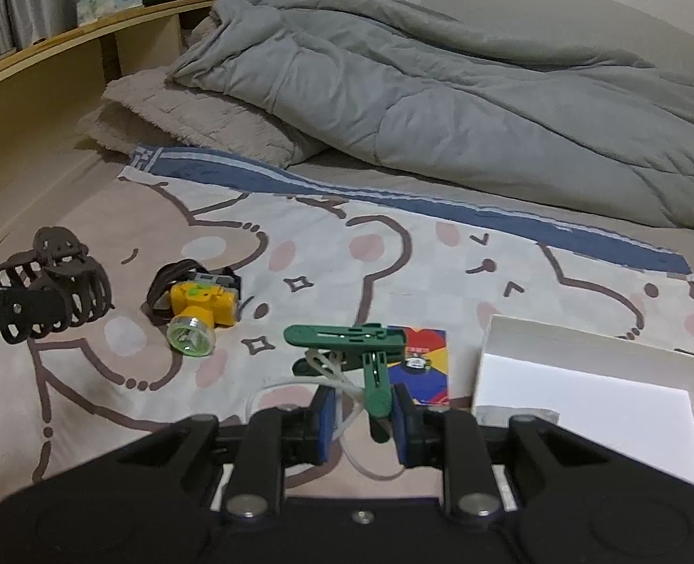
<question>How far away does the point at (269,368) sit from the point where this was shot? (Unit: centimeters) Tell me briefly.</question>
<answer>In camera coordinates, the point at (269,368) has a depth of 36.0 centimeters.</answer>
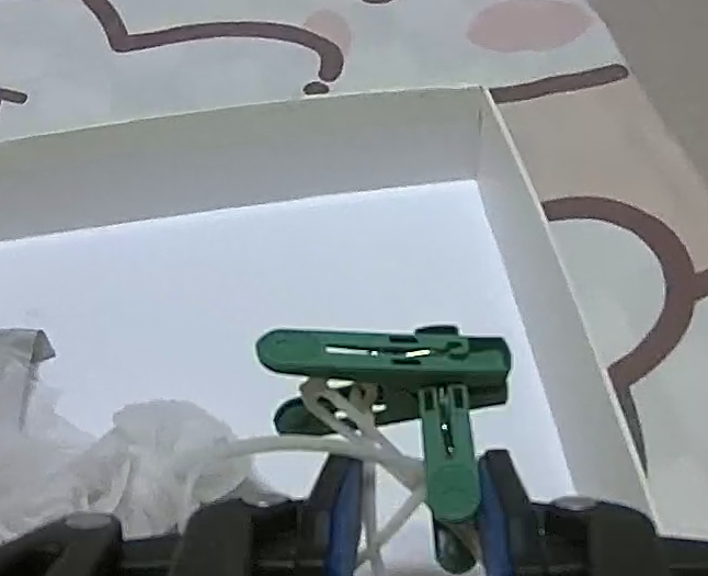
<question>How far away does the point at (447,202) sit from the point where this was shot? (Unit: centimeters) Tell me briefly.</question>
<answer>In camera coordinates, the point at (447,202) has a depth of 34.4 centimeters.</answer>
